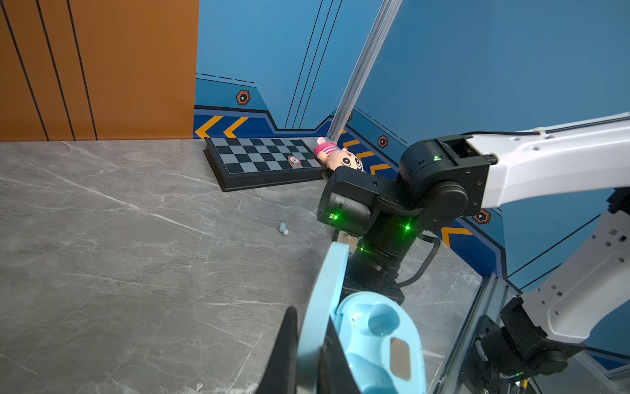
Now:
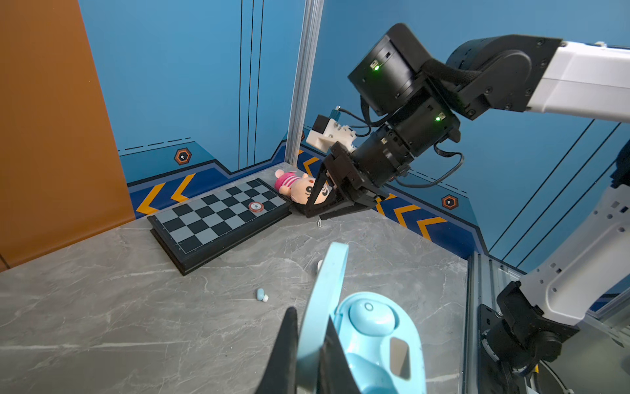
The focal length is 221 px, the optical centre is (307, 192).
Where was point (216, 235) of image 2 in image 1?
[256, 169]
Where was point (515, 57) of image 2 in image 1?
moved
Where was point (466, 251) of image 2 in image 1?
[484, 270]
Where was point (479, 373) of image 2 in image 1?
[464, 363]
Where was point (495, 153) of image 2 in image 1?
hidden
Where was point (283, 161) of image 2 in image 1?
[325, 135]
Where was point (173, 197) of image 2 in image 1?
[225, 132]
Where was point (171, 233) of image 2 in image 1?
[221, 155]
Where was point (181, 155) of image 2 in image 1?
[242, 96]
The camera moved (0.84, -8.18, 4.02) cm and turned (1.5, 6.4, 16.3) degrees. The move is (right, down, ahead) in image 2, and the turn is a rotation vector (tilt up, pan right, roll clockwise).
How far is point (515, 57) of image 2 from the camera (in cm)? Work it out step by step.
Match in image 1: it moved, so can't triangulate
Depth by eye ~ 18.9 cm
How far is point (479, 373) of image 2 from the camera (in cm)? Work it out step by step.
Match in image 1: (464, 363)
Lens distortion: small, but non-square pixels can throw off triangulation
Depth by eye ~ 38.9 cm
